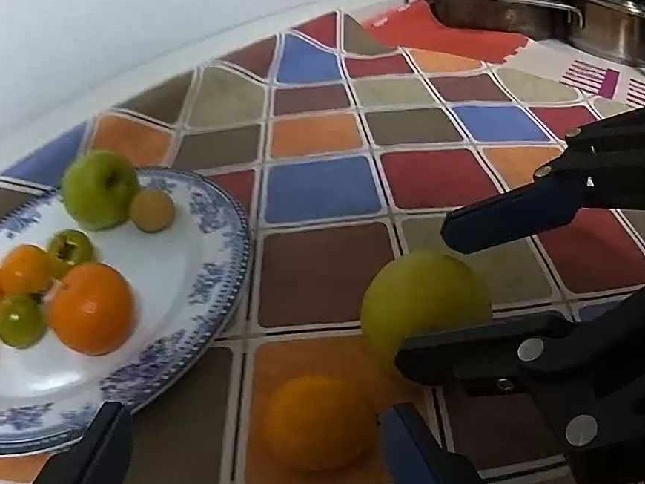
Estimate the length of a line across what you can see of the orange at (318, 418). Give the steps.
Physical size ≈ 3.3 cm
Edges: (318, 373), (318, 472)
Apparent size = 472 - 373 = 99 px
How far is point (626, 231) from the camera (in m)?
0.202
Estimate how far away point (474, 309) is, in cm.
14.0
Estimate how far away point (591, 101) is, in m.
0.309
